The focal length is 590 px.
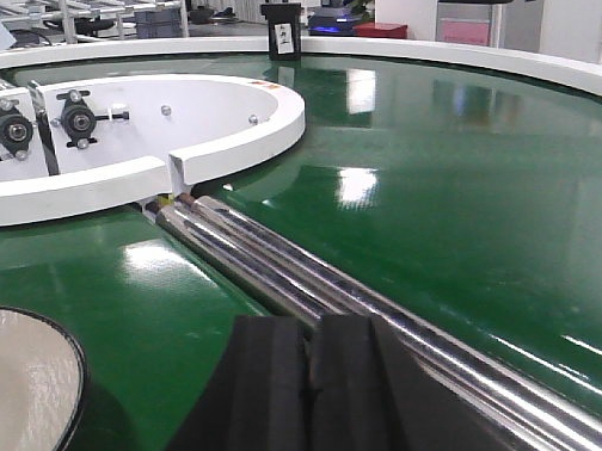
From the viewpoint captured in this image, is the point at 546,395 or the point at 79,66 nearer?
the point at 546,395

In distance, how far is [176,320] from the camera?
1.392 ft

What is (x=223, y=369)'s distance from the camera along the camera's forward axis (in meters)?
0.10

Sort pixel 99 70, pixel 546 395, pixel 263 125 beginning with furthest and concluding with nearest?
pixel 99 70
pixel 263 125
pixel 546 395

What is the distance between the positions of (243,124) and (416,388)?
3.206 feet

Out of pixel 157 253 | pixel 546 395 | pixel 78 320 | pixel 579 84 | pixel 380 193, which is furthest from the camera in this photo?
pixel 579 84

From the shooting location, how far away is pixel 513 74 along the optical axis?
116.6 cm

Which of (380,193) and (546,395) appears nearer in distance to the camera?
(546,395)

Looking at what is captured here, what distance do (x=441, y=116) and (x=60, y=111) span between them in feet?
2.19

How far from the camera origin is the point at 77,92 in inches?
41.95

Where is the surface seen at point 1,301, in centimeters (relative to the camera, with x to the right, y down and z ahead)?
(-23.1, 5.8, 46.3)

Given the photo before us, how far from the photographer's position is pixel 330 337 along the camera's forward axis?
0.11 meters

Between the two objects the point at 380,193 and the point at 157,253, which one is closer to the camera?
the point at 157,253

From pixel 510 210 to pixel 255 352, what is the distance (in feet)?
1.74

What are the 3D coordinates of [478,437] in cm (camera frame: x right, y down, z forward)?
(2.4, 2.9, 8.2)

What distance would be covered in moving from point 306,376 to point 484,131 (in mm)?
797

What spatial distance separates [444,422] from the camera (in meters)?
0.08

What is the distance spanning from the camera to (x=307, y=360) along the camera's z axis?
102mm

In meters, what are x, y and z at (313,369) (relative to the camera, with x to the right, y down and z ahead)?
(0.002, 0.024, 0.100)

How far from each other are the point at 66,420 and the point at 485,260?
339 millimetres

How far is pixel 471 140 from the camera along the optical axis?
2.632 ft

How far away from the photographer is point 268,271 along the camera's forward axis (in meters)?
0.48

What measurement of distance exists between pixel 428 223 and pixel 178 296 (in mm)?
247
